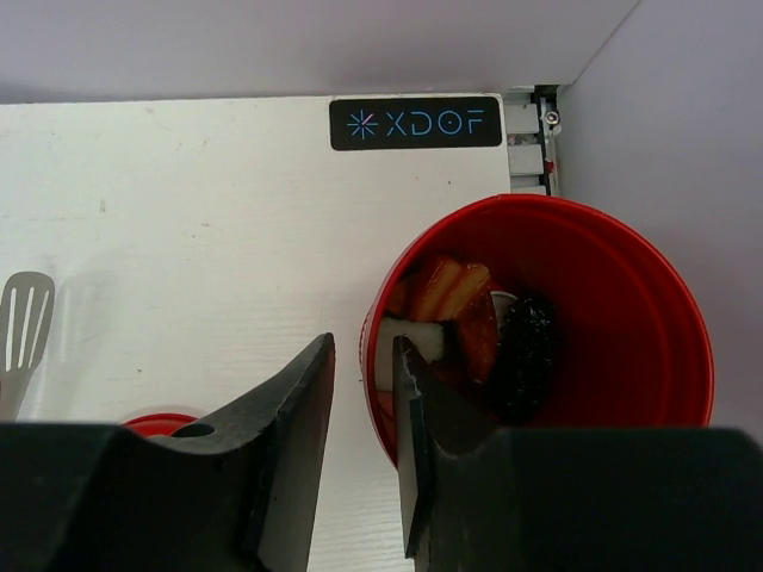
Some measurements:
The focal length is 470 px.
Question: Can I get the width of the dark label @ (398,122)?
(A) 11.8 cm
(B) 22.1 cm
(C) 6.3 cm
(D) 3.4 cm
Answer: D

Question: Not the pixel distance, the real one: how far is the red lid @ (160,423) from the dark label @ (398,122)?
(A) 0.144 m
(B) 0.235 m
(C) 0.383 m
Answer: B

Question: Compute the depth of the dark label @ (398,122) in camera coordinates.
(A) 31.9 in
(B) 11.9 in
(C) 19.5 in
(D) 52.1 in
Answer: B

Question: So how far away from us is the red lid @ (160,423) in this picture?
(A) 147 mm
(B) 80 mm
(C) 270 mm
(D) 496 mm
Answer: C

